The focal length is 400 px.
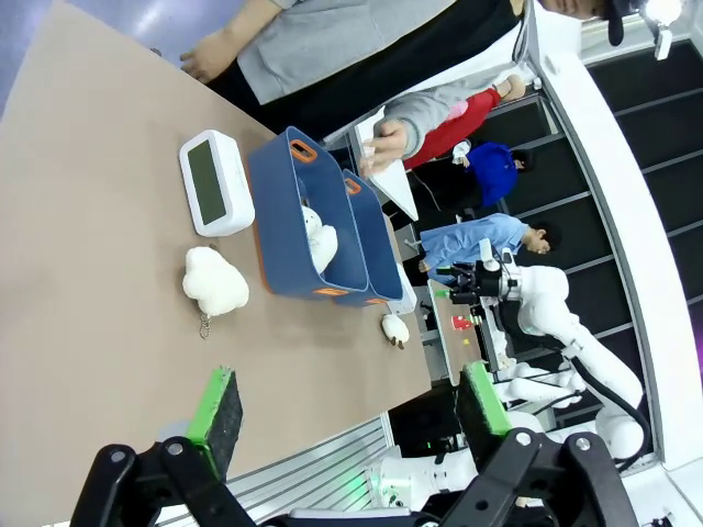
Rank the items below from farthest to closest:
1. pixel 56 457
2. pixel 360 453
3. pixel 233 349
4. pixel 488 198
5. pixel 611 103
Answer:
pixel 611 103
pixel 488 198
pixel 360 453
pixel 233 349
pixel 56 457

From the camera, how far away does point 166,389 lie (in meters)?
0.380

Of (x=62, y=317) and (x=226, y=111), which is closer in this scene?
(x=62, y=317)

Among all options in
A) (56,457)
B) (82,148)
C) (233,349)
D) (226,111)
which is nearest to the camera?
(56,457)

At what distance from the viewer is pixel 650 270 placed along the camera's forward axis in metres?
3.588

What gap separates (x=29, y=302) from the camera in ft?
0.871

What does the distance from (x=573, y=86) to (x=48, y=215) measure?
5.556 m

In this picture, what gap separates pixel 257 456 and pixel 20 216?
0.393 metres

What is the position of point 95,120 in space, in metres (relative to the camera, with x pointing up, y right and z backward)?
(0.174, -0.299, -0.375)

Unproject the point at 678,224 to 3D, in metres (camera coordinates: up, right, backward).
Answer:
(0.517, 3.762, -3.456)

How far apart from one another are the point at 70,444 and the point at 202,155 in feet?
1.233

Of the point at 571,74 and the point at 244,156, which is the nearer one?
the point at 244,156

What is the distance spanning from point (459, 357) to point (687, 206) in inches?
145.01

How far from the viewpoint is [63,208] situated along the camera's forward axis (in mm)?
321

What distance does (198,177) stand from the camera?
48.6 centimetres

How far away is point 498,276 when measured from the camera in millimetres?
926

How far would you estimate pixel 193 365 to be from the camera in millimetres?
428

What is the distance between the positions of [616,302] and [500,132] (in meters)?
2.732

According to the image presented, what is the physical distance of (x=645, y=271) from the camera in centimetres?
362.0

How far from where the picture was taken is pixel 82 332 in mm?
311

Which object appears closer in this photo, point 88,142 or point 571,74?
point 88,142

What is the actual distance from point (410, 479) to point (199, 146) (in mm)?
949

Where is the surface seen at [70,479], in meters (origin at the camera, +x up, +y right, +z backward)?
(-0.179, -0.239, -0.245)
